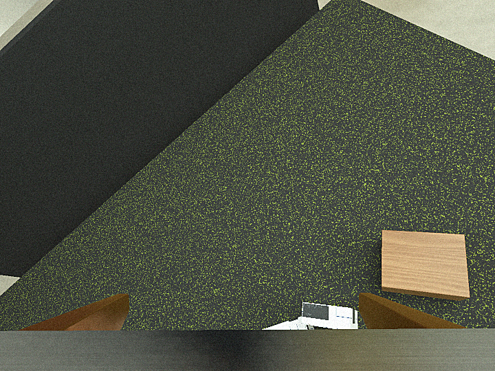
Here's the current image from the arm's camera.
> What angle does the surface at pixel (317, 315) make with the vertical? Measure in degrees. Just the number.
90
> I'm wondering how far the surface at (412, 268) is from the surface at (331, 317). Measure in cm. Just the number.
10.1
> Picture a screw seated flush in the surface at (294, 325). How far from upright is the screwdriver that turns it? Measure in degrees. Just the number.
0
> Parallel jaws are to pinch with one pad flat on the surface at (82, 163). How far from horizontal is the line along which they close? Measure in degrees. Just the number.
0
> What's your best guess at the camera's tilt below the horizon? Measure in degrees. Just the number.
58
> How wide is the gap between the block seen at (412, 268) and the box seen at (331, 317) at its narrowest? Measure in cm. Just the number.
3.7
